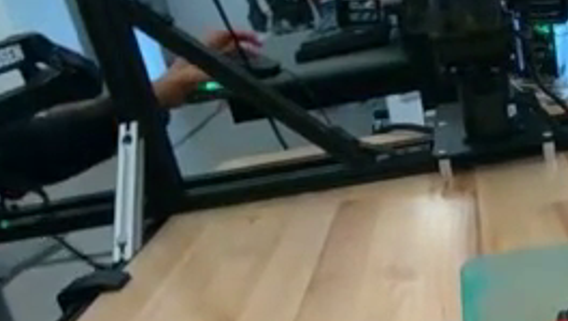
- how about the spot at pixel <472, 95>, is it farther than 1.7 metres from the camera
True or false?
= False.
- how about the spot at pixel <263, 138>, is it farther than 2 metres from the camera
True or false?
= False.
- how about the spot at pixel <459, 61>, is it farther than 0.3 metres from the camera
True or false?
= True.
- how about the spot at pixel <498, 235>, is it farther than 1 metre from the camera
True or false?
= False.
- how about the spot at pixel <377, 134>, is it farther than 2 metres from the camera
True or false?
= False.
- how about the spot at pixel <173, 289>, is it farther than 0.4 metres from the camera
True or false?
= True.
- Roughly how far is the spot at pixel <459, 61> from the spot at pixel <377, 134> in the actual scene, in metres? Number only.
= 0.189
